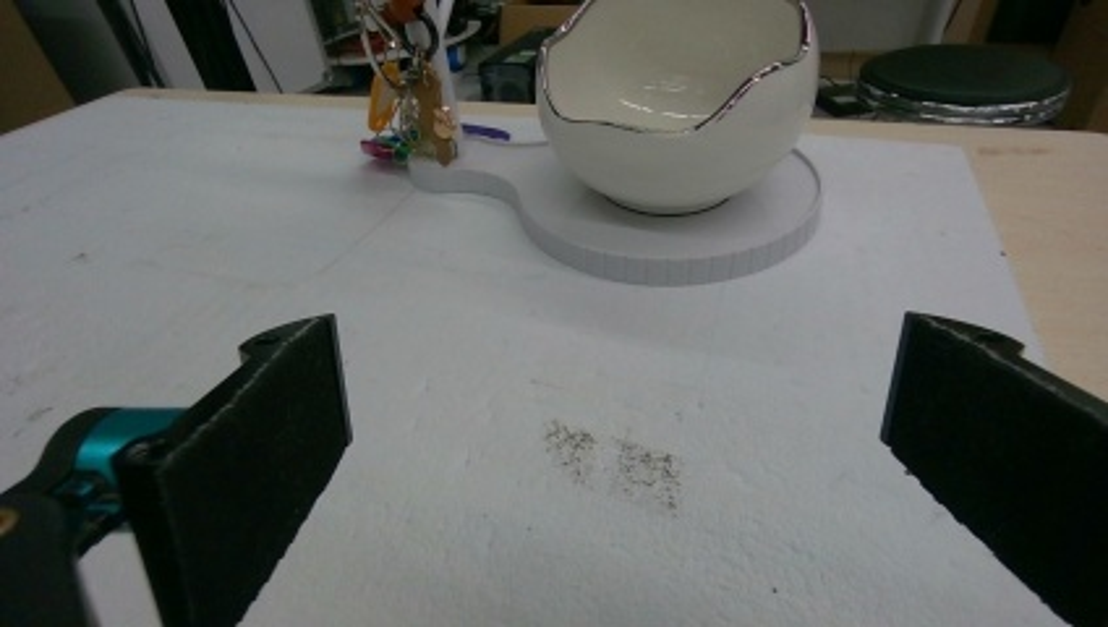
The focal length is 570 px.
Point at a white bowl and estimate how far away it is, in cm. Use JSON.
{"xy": [678, 77], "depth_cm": 32.0}
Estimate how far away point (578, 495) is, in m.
0.188
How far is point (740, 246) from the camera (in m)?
0.267
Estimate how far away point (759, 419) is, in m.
0.206
